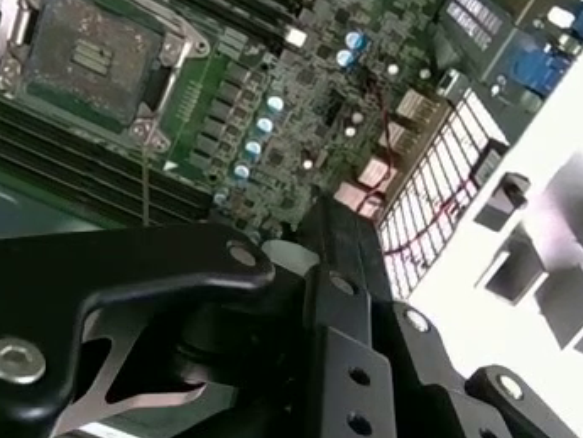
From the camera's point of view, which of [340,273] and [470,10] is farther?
[470,10]

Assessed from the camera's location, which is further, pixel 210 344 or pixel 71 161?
pixel 71 161

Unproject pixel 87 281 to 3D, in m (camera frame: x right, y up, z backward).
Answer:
(-0.027, -0.008, -0.089)

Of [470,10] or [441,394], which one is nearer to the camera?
[441,394]

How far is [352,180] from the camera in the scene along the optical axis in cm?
34.5

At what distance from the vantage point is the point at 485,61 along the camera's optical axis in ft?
0.776

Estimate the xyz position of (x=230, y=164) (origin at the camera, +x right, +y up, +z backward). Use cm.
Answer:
(-3.3, 2.8, -36.5)

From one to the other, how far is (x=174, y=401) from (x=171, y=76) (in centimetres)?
26.3

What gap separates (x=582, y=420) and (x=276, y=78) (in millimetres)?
326

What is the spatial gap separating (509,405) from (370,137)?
254 mm

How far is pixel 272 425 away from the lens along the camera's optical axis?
0.278 ft

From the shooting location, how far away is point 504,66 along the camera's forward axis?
23.1 cm

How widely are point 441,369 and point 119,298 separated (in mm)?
55

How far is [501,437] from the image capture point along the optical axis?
0.305 feet

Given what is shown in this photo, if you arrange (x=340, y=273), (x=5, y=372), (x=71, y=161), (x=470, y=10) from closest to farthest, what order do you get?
(x=5, y=372) < (x=340, y=273) < (x=470, y=10) < (x=71, y=161)

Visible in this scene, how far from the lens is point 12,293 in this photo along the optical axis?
81 millimetres

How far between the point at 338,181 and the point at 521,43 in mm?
142

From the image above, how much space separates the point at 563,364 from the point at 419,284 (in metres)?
0.273

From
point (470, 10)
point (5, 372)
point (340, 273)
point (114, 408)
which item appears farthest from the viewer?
point (470, 10)

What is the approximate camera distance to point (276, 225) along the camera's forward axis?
382 mm

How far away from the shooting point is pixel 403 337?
115 mm

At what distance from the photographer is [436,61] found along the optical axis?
1.107ft

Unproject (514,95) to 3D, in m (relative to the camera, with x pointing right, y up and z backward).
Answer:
(0.075, 0.041, -0.231)
